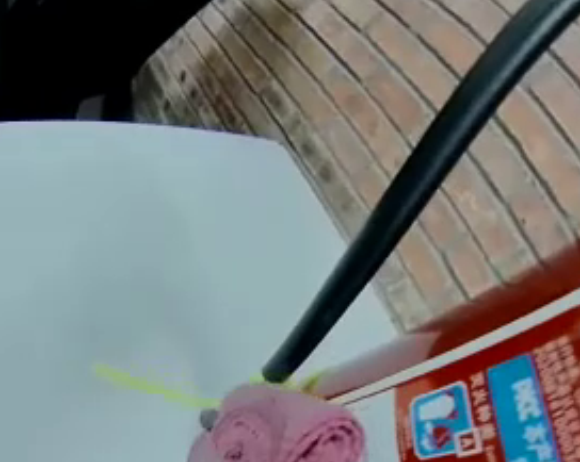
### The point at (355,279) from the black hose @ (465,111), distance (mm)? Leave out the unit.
66

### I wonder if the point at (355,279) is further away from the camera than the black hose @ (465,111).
Yes

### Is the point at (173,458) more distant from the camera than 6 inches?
Yes

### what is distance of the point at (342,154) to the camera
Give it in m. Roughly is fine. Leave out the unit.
0.58

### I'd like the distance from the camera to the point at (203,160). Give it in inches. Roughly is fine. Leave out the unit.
19

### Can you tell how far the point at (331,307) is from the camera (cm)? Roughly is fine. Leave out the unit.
12

